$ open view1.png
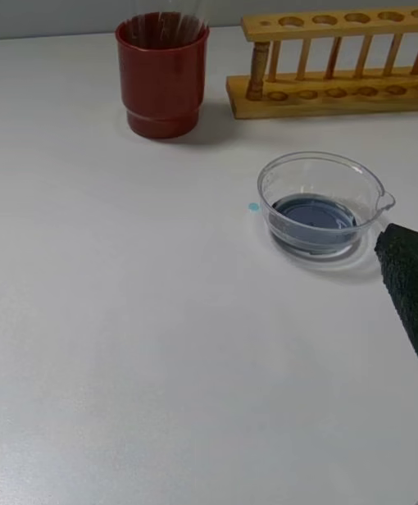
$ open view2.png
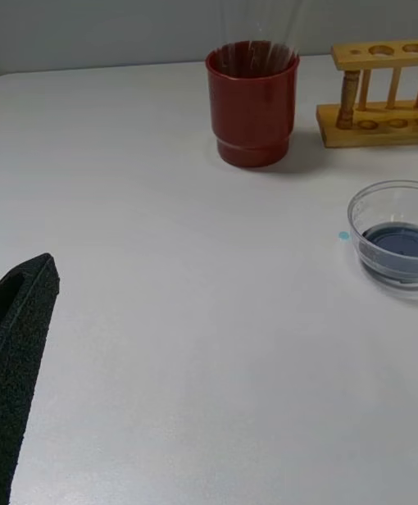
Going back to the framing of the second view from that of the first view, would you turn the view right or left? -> Left.
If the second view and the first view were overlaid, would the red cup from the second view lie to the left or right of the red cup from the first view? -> Right.
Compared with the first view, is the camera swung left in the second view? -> Yes.
